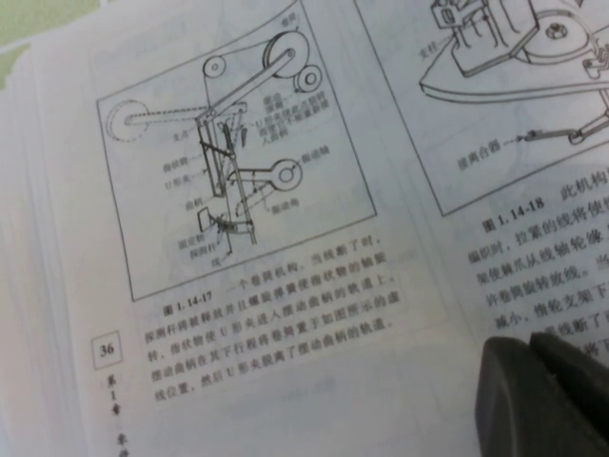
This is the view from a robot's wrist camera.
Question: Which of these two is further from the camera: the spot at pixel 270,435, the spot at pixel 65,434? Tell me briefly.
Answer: The spot at pixel 65,434 is the more distant one.

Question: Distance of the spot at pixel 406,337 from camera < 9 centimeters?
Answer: No

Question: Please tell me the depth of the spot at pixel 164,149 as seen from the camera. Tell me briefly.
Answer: The spot at pixel 164,149 sits about 17.0 centimeters away.

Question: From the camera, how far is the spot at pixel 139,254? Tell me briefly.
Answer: Roughly 16.5 centimeters from the viewpoint.

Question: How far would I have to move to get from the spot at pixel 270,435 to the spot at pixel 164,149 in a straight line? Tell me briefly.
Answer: Around 8.6 centimeters.

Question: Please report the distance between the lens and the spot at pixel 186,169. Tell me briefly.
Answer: The spot at pixel 186,169 sits about 16.5 centimeters away.

